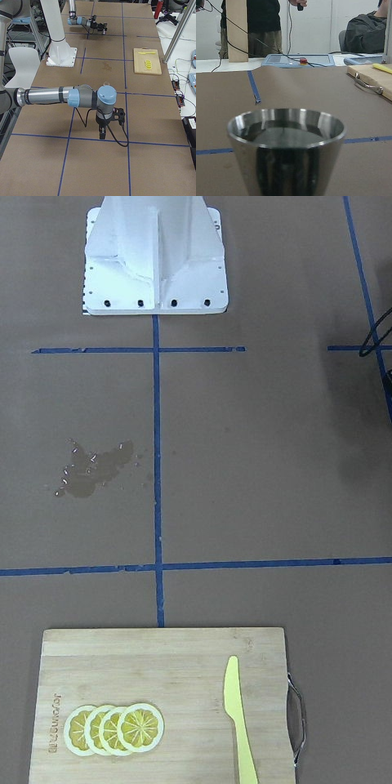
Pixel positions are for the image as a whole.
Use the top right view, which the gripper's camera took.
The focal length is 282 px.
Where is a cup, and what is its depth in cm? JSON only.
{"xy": [285, 161], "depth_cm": 16.9}
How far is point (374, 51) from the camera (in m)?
1.422
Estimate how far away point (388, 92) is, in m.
0.498
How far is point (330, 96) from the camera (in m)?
0.526
